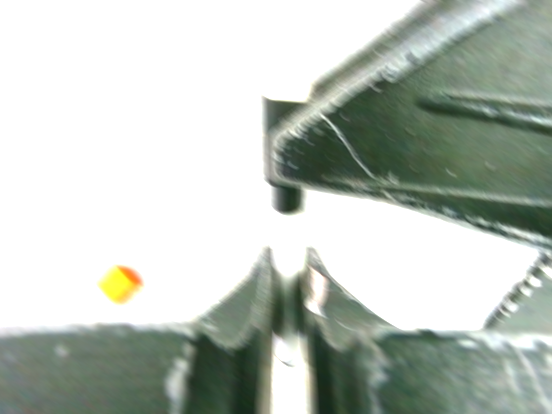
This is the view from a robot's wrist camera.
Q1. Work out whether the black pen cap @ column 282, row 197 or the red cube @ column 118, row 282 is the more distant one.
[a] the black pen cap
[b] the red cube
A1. [b]

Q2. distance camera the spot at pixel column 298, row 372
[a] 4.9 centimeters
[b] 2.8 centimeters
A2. [a]

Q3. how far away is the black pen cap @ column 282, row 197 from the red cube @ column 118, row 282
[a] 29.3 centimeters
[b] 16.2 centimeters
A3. [a]

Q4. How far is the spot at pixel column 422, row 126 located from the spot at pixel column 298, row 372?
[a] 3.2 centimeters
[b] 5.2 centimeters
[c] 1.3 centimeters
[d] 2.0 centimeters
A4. [b]

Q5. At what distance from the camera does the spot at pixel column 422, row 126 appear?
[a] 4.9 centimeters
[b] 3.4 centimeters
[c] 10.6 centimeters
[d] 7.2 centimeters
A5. [d]

